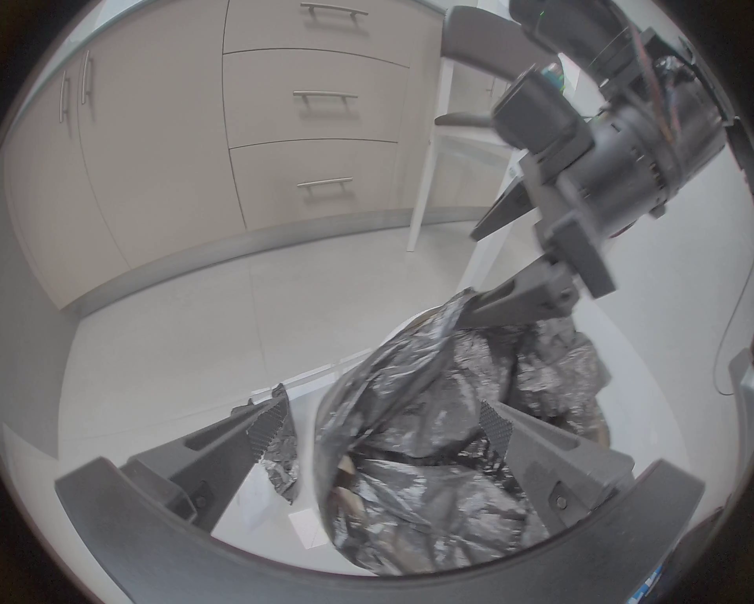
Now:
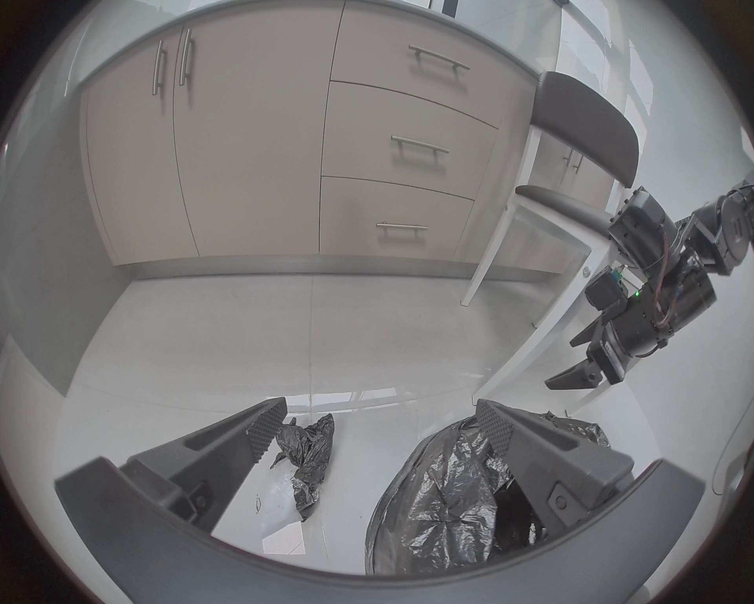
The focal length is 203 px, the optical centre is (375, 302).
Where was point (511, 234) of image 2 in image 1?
[444, 172]
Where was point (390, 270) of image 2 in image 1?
[327, 232]
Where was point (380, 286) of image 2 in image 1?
[320, 250]
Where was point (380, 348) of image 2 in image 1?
[329, 309]
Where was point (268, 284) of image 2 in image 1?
[205, 278]
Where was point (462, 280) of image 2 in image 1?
[404, 228]
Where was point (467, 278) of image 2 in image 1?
[408, 224]
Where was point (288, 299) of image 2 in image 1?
[228, 287]
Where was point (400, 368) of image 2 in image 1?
[353, 324]
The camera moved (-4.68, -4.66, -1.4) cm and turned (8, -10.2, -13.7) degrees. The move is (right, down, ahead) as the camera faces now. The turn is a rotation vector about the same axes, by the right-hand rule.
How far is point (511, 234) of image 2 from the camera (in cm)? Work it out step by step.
Match in image 1: (444, 172)
Lens distortion: too large to triangulate
Depth by eye ≈ 65.6 cm
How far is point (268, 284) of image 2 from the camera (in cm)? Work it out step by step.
Match in image 1: (205, 278)
Lens distortion: too large to triangulate
Depth by eye ≈ 61.3 cm
